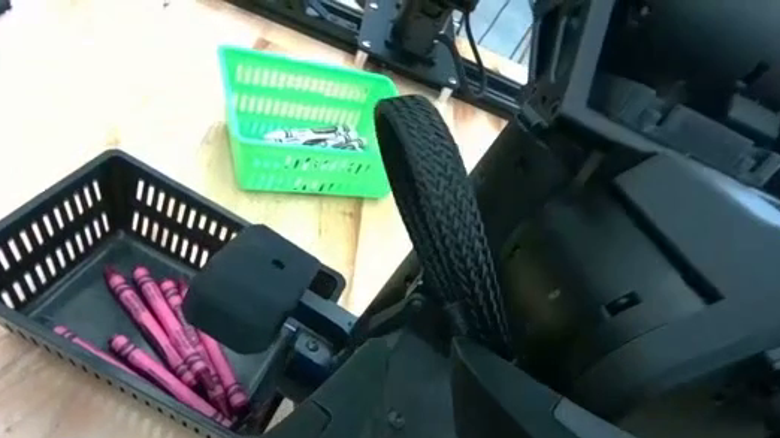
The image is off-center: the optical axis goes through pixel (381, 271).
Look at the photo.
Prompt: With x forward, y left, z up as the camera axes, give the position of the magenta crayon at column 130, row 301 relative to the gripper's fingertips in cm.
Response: (16.3, 15.2, 0.3)

